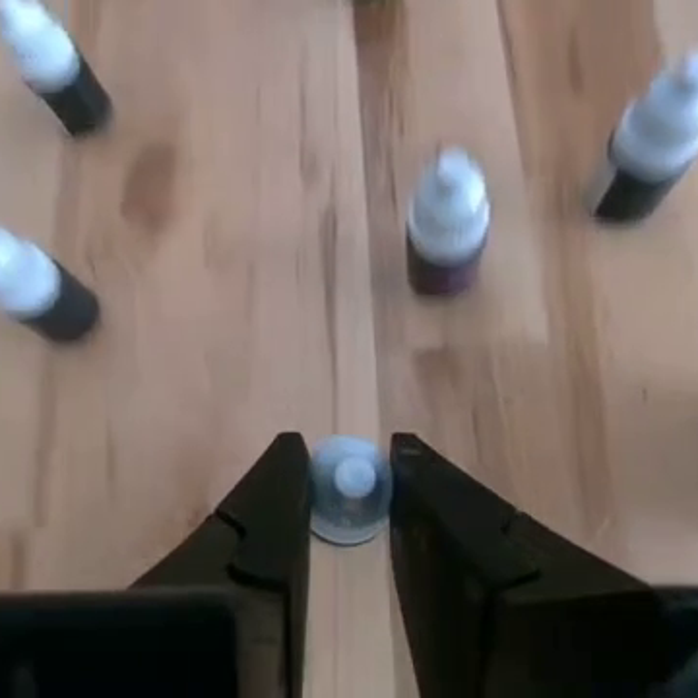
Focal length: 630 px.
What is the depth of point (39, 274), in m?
0.152
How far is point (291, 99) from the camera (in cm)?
19.3
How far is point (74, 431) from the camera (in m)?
0.169
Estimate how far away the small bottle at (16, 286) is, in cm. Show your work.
Real span ≈ 1.7 cm
Opposite edges: (2, 308), (41, 250)
Span in pixels = √((41 - 2)² + (308 - 250)²) = 70 px
Distance from the camera = focal length × real span / span in pixels = 630 × 1.7 / 70 = 15.3 cm
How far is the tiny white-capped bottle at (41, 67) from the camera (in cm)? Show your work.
Real span ≈ 1.7 cm
Opposite edges: (24, 79), (74, 46)
Span in pixels = √((74 - 24)² + (79 - 46)²) = 60 px
Distance from the camera = focal length × real span / span in pixels = 630 × 1.7 / 60 = 17.9 cm
